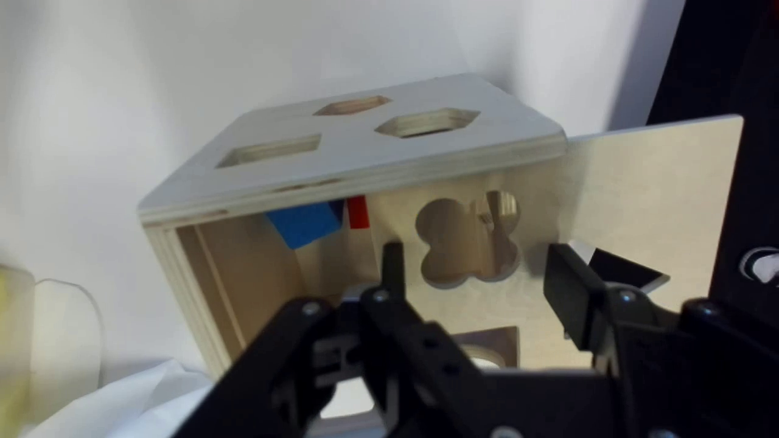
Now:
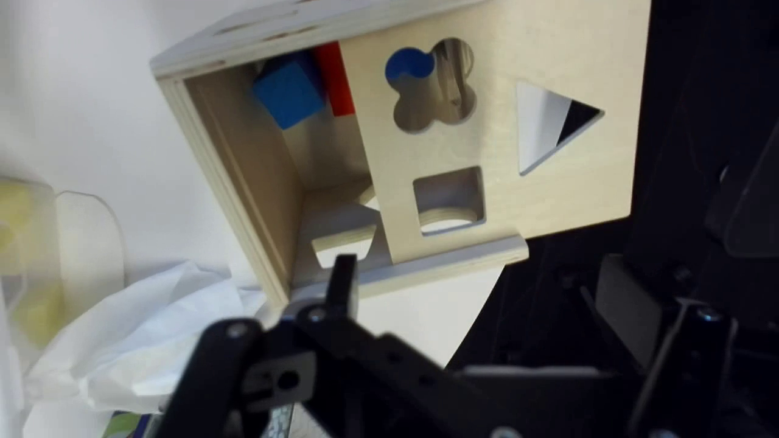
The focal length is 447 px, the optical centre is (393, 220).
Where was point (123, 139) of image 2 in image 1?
[117, 229]
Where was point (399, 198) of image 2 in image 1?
hidden
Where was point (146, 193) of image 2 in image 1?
[136, 286]
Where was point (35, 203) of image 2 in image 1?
[10, 293]
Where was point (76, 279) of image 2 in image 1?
[46, 372]
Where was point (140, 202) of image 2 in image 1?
[127, 294]
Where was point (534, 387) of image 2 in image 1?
on the gripper
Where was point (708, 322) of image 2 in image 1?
on the gripper
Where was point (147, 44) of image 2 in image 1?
[154, 136]
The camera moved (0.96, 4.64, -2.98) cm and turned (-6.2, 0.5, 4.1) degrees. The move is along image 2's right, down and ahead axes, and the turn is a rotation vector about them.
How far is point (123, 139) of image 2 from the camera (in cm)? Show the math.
In image 1: (117, 229)
Lens distortion: small
Corrected for the turn = (117, 229) rotated by (6.2, -0.5, -4.1) degrees = (111, 201)
Shift in y = 201 - 139 = 62 px
Pixels from centre = 201 - 220 = -19 px
Depth = (focal length × move down - pixels from centre × move ahead) / shift = (447 × 4.64 - (-19) × (-2.98)) / 62 = (2074.08 - 56.62) / 62 = 2017.46 / 62 = 32.5 cm
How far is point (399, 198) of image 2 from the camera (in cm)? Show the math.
In image 1: hidden, so can't triangulate
Depth ≈ 21.7 cm
